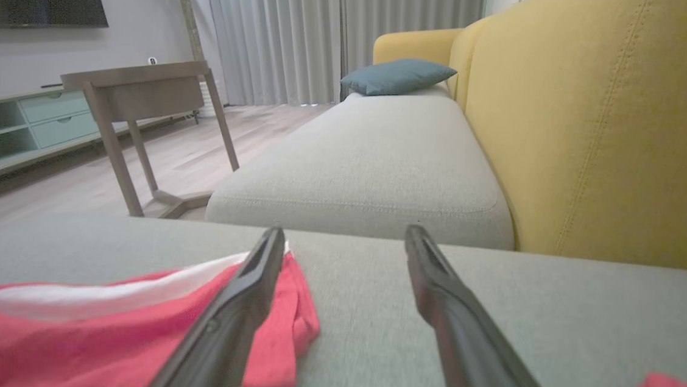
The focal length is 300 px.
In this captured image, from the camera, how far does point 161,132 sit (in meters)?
2.81

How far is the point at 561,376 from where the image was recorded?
16.5 cm

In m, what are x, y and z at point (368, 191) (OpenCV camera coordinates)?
(0.041, -0.004, 0.506)

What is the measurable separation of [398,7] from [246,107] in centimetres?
209.0

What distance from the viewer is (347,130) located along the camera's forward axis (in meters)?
0.80

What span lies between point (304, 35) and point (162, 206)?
9.515 feet

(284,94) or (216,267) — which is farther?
(284,94)

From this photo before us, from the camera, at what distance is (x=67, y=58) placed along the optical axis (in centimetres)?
217.2

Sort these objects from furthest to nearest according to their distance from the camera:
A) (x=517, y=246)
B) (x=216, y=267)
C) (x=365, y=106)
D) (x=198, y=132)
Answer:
(x=198, y=132) > (x=365, y=106) > (x=517, y=246) > (x=216, y=267)

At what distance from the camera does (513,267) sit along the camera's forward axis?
0.27 metres

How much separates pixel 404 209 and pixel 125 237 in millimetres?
383

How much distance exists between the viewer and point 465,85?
1.39 m

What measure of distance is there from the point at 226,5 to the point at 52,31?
6.503 feet

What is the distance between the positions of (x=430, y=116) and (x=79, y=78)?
1043mm

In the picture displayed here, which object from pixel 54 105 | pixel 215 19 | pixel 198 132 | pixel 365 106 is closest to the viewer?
pixel 365 106

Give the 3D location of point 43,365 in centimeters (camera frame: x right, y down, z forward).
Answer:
(-16.4, 9.3, 14.8)

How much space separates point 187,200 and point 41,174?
1452 millimetres

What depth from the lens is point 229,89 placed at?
3.98m

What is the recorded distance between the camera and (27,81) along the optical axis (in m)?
1.94

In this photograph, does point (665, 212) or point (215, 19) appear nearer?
point (665, 212)

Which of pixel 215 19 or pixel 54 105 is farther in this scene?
pixel 215 19

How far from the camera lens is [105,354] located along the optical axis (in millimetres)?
163

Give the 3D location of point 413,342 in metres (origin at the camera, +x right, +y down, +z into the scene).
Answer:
(0.046, 0.098, 0.191)
